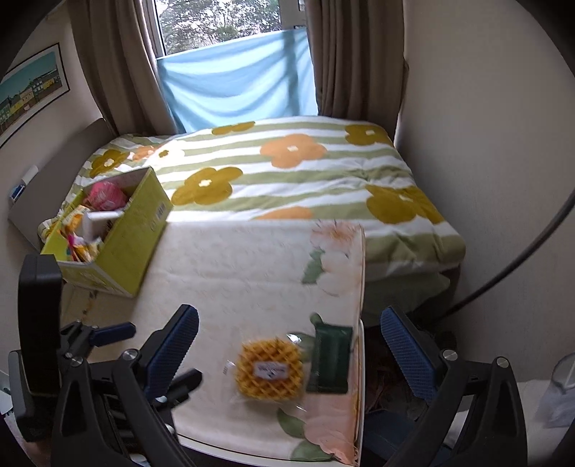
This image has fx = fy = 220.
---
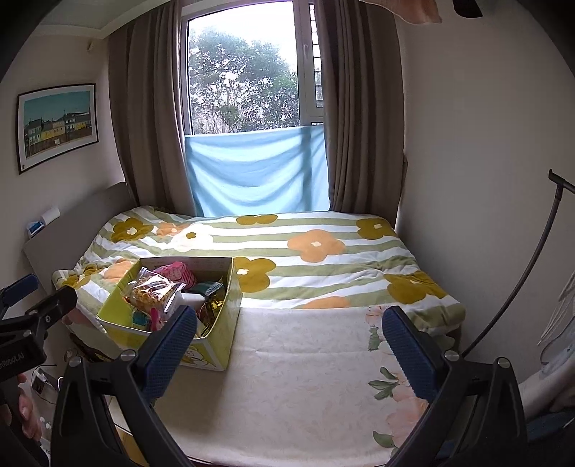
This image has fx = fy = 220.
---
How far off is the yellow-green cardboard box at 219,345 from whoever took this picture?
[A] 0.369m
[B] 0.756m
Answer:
A
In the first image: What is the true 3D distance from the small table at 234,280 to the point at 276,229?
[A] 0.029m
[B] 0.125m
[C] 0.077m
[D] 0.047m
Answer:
B
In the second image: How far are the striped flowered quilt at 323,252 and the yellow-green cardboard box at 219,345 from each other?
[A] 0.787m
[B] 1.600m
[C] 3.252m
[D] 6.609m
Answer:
A
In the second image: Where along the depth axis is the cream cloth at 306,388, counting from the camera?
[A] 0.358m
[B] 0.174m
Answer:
A
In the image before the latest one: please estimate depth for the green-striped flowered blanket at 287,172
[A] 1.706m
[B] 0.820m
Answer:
B
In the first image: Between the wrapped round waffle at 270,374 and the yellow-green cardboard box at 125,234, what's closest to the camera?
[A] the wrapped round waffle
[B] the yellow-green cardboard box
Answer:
A
